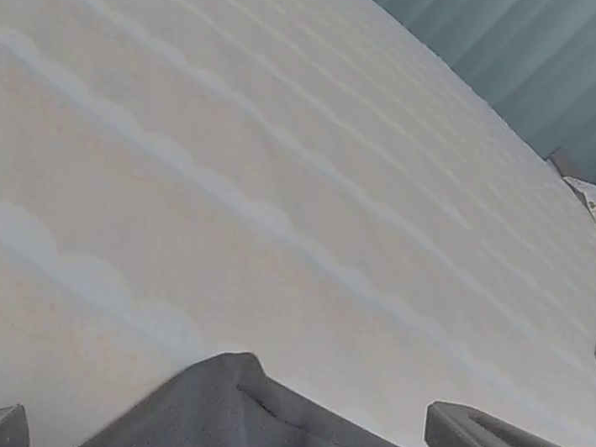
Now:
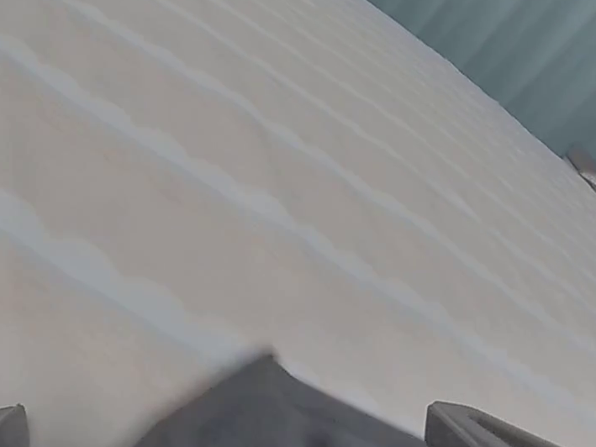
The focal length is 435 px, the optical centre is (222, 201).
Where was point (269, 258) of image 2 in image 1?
[274, 273]
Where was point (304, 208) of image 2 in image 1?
[307, 219]
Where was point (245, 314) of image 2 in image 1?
[252, 333]
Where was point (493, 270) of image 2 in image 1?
[482, 280]
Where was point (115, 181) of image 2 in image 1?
[123, 192]
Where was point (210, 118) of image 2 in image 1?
[215, 122]
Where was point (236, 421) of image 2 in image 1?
[247, 444]
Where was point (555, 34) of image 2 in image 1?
[547, 38]
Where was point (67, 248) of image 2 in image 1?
[76, 266]
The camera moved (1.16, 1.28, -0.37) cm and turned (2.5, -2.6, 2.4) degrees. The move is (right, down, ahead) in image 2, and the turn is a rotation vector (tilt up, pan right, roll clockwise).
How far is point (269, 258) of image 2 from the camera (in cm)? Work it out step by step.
Same point in image 1: (274, 273)
Lens distortion: small
With the camera's turn undone = (274, 273) rotated by (-2.5, 2.6, -2.4) degrees = (298, 291)
Shift in y = 291 - 258 = 33 px
Pixels from centre = 291 - 201 = 90 px
Depth = (focal length * move down - pixels from centre * move ahead) / shift = (435 * 1.28 - 90 * (-0.37)) / 33 = (556.8 - (-33.3)) / 33 = 590.1 / 33 = 17.9 cm
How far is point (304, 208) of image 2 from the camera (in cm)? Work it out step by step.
Same point in image 1: (307, 219)
Lens distortion: small
With the camera's turn undone = (307, 219) rotated by (-2.5, 2.6, -2.4) degrees = (329, 234)
Shift in y = 234 - 208 = 26 px
Pixels from centre = 234 - 201 = 33 px
Depth = (focal length * move down - pixels from centre * move ahead) / shift = (435 * 1.28 - 33 * (-0.37)) / 26 = (556.8 - (-12.21)) / 26 = 569.01 / 26 = 21.9 cm
